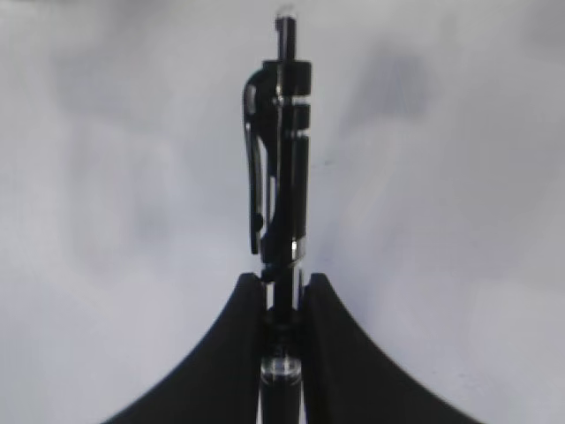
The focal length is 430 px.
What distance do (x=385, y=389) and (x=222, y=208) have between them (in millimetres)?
138

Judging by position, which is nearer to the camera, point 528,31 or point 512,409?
point 528,31

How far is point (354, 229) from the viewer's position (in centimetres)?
19.6

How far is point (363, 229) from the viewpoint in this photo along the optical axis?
19.6 centimetres

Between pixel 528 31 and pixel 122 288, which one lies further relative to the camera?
pixel 122 288

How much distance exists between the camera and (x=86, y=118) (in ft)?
0.632

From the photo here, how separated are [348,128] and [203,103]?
6.4 centimetres

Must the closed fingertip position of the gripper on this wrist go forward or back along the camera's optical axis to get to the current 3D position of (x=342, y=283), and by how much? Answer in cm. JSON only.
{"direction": "forward", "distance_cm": 7.9}

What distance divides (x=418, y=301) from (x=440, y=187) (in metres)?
0.053

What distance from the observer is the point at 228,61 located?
7.32 inches

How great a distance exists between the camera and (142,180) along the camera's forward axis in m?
0.196

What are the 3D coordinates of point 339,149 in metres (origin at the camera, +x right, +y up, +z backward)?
(0.024, 0.020, -0.190)

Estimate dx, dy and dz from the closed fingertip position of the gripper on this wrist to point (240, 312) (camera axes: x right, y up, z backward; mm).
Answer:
(-8, 0, 27)

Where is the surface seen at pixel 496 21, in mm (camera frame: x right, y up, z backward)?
(87, 71, -179)

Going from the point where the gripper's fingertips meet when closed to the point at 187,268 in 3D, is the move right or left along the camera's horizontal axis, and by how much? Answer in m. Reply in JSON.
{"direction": "left", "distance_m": 0.044}

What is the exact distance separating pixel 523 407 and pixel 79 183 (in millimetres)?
232

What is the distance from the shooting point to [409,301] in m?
0.200

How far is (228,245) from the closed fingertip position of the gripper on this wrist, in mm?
82

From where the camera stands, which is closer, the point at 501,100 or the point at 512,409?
the point at 501,100

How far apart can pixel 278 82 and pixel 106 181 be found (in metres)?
0.133

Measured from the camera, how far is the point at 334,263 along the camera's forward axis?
199 millimetres

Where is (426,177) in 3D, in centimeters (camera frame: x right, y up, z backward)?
(6.3, 0.8, -19.1)

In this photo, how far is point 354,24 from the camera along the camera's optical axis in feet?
0.595

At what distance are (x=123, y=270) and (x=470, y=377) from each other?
0.170 m

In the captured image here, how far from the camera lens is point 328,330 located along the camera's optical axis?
8.7 cm
